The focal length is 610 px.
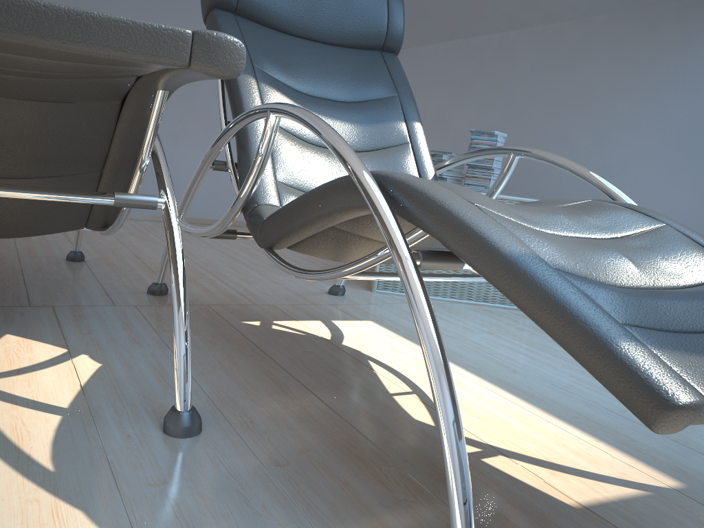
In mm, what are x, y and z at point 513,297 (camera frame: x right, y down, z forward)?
(216, 45, 819)

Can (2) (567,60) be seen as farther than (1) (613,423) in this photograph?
Yes

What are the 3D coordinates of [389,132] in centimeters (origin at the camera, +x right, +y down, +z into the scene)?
(12, -43, 201)

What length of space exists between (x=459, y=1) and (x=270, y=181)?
2.73 m

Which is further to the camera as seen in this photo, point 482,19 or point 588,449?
point 482,19

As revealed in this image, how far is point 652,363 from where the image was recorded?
0.70m

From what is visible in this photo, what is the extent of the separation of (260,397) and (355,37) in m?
1.35

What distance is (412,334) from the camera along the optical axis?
214cm

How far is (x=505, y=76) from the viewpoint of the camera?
3812mm

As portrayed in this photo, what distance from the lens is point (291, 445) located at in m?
1.20

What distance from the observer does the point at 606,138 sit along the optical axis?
10.4ft

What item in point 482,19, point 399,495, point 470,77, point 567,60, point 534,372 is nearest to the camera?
point 399,495

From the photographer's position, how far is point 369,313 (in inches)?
93.6

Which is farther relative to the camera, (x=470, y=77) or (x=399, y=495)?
(x=470, y=77)

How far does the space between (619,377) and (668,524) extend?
567 mm

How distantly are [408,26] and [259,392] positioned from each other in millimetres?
3642

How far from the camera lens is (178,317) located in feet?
3.99

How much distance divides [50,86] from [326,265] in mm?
2342

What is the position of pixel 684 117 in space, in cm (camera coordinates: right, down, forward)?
(154, -68, 283)

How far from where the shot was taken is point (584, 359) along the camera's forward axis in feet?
2.40

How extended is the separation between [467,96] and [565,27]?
82 centimetres

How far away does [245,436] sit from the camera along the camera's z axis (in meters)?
1.20

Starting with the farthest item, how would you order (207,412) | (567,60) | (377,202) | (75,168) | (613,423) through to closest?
1. (567,60)
2. (613,423)
3. (75,168)
4. (207,412)
5. (377,202)
